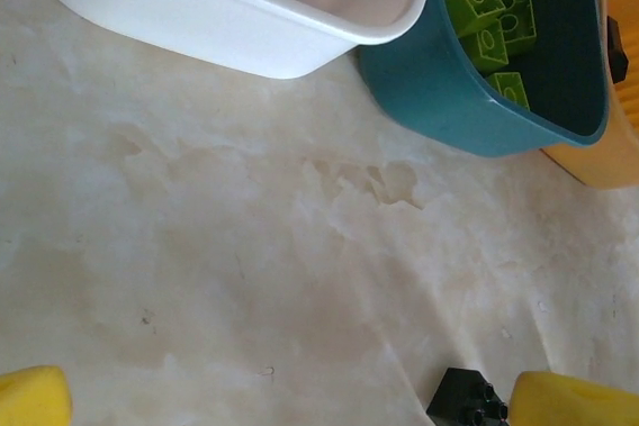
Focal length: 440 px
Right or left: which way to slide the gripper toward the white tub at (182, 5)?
left
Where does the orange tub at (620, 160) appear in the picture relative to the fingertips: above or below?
above
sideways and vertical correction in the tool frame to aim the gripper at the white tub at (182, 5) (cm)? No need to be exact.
4 cm to the left; 8 cm up
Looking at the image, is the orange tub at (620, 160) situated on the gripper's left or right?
right
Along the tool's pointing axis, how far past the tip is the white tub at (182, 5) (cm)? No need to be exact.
roughly 9 cm
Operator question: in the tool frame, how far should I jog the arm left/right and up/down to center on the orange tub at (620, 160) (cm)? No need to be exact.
24 cm to the right; 2 cm down
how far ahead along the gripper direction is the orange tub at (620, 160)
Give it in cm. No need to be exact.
roughly 24 cm
